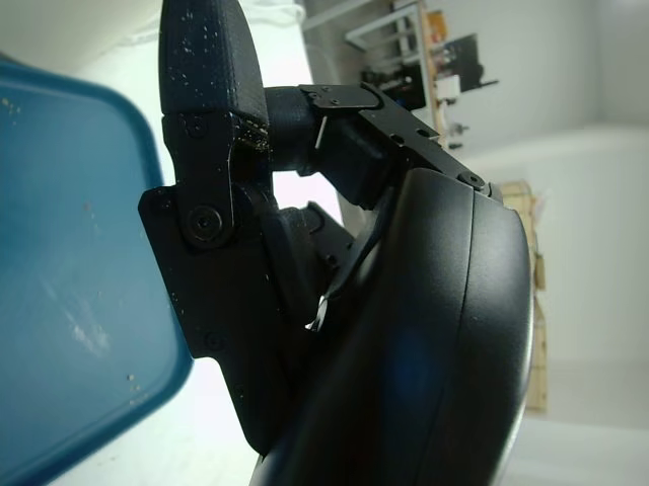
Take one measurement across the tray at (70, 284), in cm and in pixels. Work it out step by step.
Real span ≈ 25.1 cm
Edges: (95, 85), (95, 450)
Apparent span = 450 - 85 = 365 px
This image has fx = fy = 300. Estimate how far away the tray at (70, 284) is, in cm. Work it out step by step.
Depth = focal length · real span / apparent span = 300 · 25.1 / 365 = 20.6 cm
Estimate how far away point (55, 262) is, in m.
0.191
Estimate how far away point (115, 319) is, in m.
0.220
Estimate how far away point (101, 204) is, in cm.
21.6
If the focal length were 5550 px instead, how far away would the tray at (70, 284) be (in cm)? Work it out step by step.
Depth = focal length · real span / apparent span = 5550 · 25.1 / 365 = 381.7 cm
